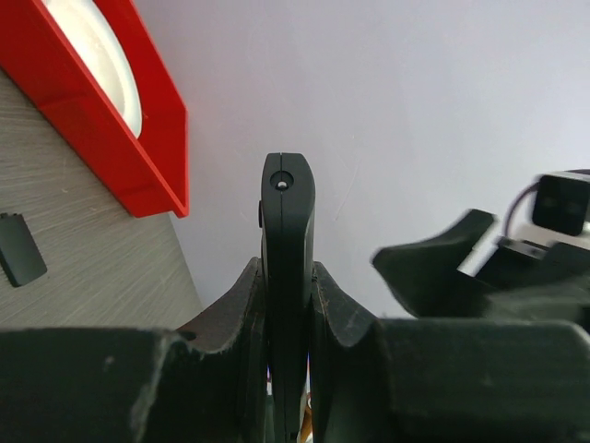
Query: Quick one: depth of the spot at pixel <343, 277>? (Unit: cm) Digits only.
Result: 77.9
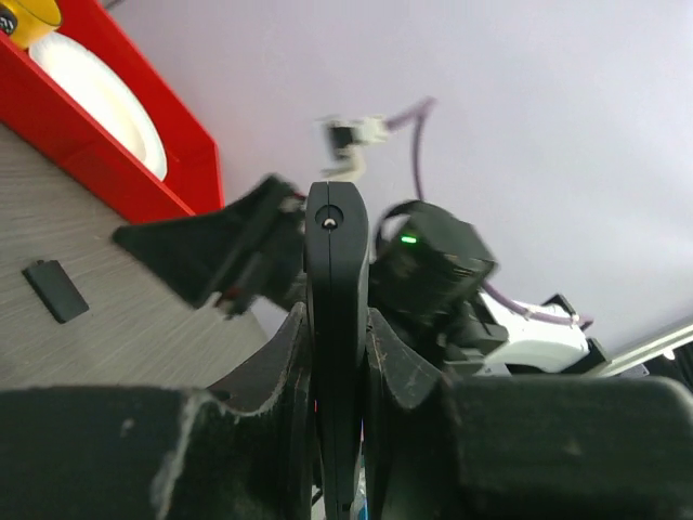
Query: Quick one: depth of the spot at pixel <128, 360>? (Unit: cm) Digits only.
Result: 42.7
